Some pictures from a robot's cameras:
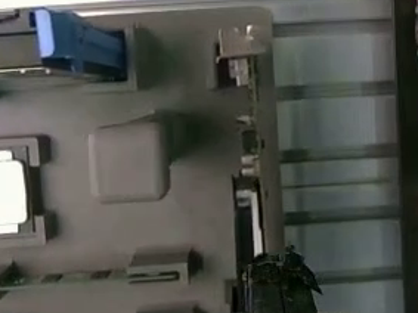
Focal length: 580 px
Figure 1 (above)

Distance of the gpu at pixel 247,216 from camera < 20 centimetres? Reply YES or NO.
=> NO
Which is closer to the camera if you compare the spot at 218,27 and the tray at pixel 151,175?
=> the tray at pixel 151,175
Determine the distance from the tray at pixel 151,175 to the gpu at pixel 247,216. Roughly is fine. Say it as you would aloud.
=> eight centimetres
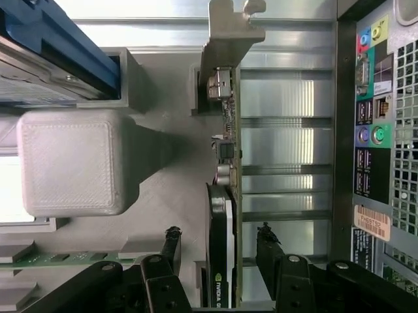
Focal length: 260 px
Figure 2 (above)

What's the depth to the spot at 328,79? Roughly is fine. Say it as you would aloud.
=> twenty-one centimetres
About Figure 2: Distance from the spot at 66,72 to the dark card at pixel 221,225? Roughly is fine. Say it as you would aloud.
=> ten centimetres
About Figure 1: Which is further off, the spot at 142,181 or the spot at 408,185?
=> the spot at 408,185
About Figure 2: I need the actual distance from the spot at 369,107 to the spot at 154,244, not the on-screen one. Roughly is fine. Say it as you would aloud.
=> nineteen centimetres
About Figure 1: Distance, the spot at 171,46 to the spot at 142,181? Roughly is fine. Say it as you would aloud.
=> fifteen centimetres
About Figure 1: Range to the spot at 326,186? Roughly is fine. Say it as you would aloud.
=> thirty-seven centimetres
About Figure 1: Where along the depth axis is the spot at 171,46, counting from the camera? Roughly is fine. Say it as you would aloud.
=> thirty-six centimetres
